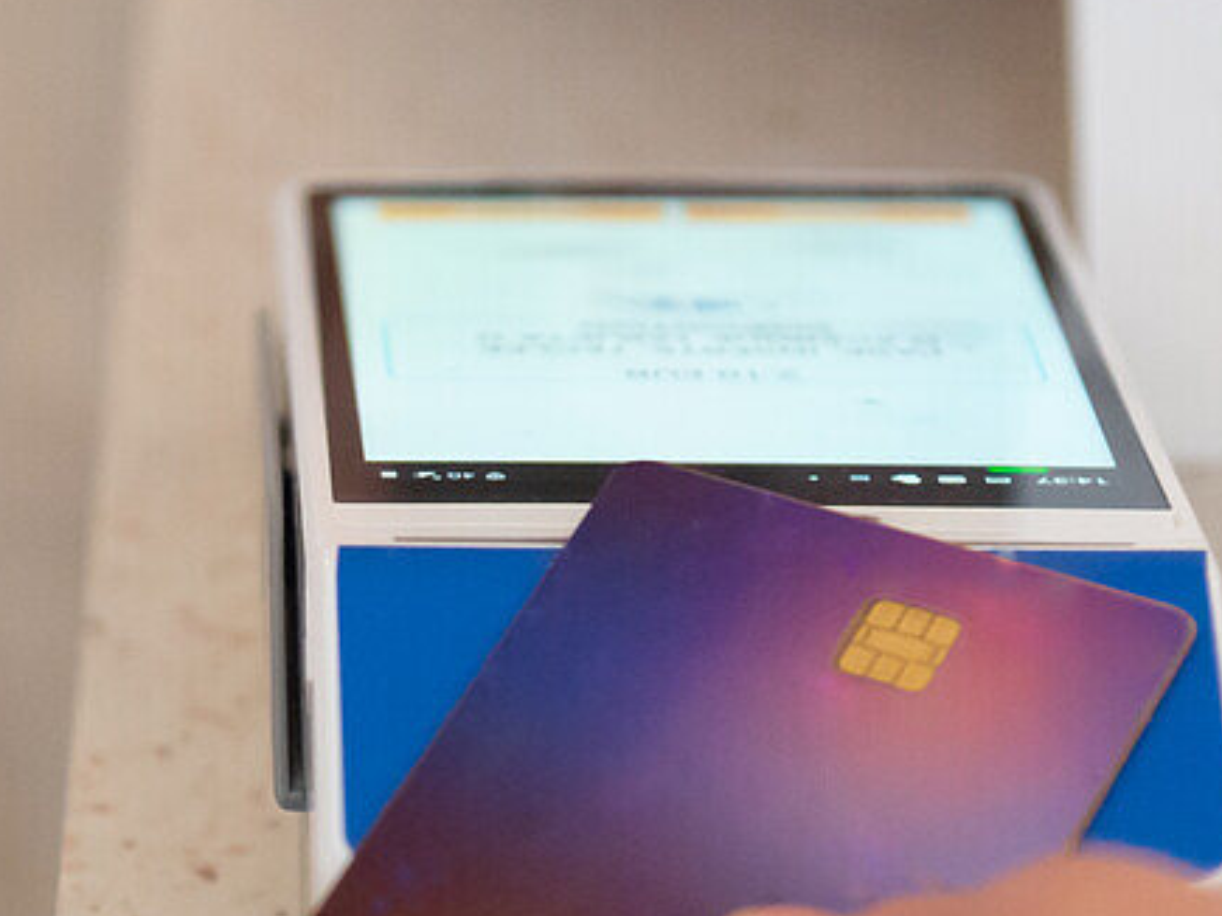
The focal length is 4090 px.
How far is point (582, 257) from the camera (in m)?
0.427
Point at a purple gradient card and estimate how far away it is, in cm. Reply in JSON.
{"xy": [700, 788], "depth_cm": 34.3}
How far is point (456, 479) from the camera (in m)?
0.383
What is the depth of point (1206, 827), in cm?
34.5
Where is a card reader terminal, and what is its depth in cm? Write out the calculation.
Pixel: (698, 372)
Opposite edges: (271, 448), (1161, 456)
Size in the image = √((1161 - 271)² + (456 - 448)²) = 890 px
Real size ≈ 8.7 cm
Depth = focal length · real size / size in the image = 4090 · 8.7 / 890 = 40.0 cm
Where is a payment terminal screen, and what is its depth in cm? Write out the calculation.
Pixel: (717, 347)
Opposite edges: (332, 324), (1105, 377)
Size in the image = √((1105 - 332)² + (377 - 324)²) = 775 px
Real size ≈ 7.7 cm
Depth = focal length · real size / size in the image = 4090 · 7.7 / 775 = 40.6 cm
